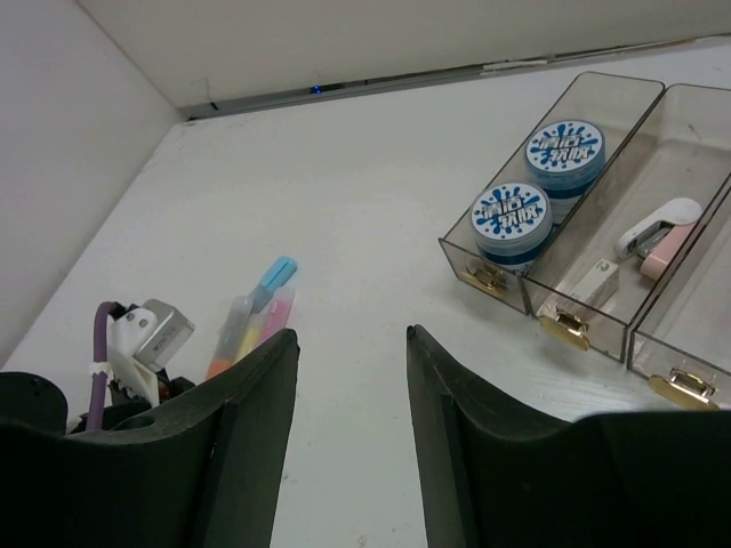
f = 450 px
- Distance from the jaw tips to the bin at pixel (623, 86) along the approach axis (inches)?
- 12.1 in.
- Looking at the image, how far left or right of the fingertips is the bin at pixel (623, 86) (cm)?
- Right by 23.6 cm.
